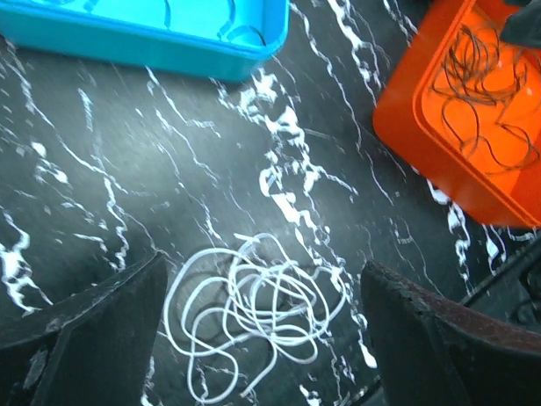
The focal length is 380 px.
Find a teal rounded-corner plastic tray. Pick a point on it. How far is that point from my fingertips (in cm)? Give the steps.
Where the fingertips would meet: at (260, 260), depth ≈ 14.9 cm
Teal rounded-corner plastic tray: at (202, 24), depth ≈ 28.3 cm
Ahead = object depth − fingertip depth = 28.3 − 14.9 = 13.4 cm
Right of the fingertips ≈ -4.5 cm
Down from the fingertips ≈ -16.0 cm
Total distance = √(ahead² + right² + down²) = √(13.4² + (-4.5)² + (-16.0)²) = 21.3 cm
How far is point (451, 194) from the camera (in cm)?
36.5
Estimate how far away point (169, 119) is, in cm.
27.8
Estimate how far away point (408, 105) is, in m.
0.29
